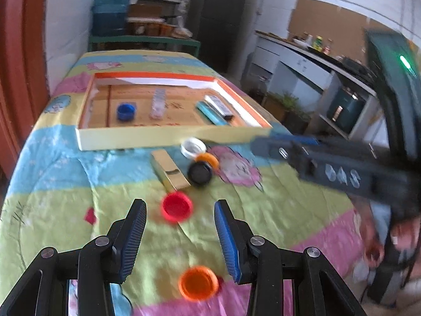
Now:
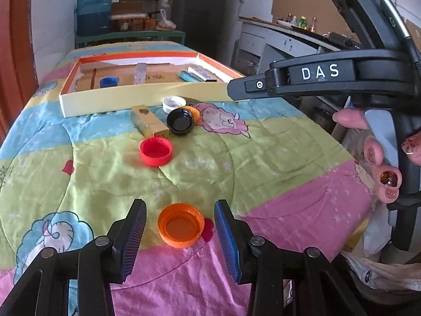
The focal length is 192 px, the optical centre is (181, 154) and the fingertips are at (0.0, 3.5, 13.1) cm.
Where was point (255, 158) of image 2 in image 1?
[265, 215]
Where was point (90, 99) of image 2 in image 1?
[109, 137]
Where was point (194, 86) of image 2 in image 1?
[214, 130]
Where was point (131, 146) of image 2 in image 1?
[152, 197]
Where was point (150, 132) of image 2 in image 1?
[170, 183]
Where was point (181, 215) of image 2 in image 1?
[198, 276]
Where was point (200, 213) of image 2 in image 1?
[214, 273]
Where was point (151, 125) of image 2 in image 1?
[171, 176]
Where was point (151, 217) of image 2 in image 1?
[171, 273]
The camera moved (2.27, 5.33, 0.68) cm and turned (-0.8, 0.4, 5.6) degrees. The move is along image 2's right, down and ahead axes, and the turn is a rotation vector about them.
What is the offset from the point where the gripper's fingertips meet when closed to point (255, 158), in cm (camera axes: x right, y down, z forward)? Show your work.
Match in image 1: (265, 215)
Lens distortion: too large to triangulate
Depth ≈ 19.6 cm
Right of the camera ≈ 8.0 cm
Down from the camera ≈ 0.5 cm
From the fingertips = (right, down, depth) - fingertips = (8.0, 0.5, 19.6) - (0.0, 3.5, 13.1) = (8.0, -3.0, 6.5) cm
Between the fingers? no
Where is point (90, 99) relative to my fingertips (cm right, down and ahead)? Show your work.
Match in image 1: (109, 137)
Lens distortion: too large to triangulate
Depth ≈ 21.7 cm
Right of the camera ≈ -11.5 cm
Down from the camera ≈ -6.9 cm
From the fingertips = (right, down, depth) - fingertips = (-11.5, -6.9, 21.7) - (0.0, 3.5, 13.1) = (-11.5, -10.4, 8.6) cm
Between the fingers? no
